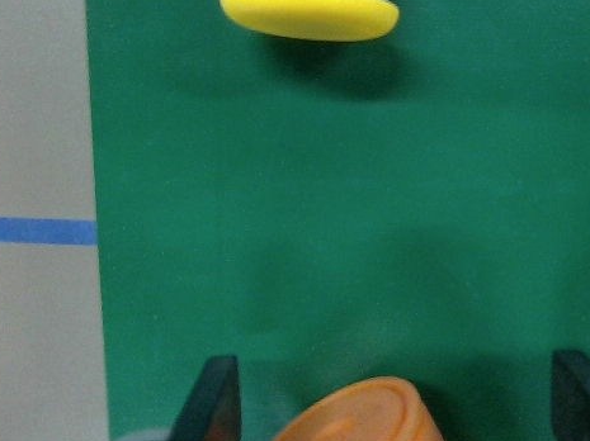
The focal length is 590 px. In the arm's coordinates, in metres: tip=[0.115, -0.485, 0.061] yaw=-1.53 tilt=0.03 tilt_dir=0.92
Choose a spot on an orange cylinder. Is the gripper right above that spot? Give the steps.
Orange cylinder: at (376, 421)
Where the gripper would land: (392, 373)
Error right in the picture ≈ -0.005 m
Error up in the picture ≈ 0.001 m
Picture right, in the arm's axes = (cos(yaw), sin(yaw)) = (cos(-1.53), sin(-1.53)) = (0.041, -0.999)
Picture up, in the arm's axes = (-sin(yaw), cos(yaw)) = (0.999, 0.041)
Move = error right × picture right + error up × picture up = -0.005 × (0.041, -0.999) + 0.001 × (0.999, 0.041) = (0.001, 0.005) m
Goal = tip + move = (0.115, -0.485) + (0.001, 0.005) = (0.116, -0.480) m
Distance to move = √(0.001² + 0.005²) = 0.005 m
Lined up (within 0.02 m)? 0.005 < 0.02, so yes
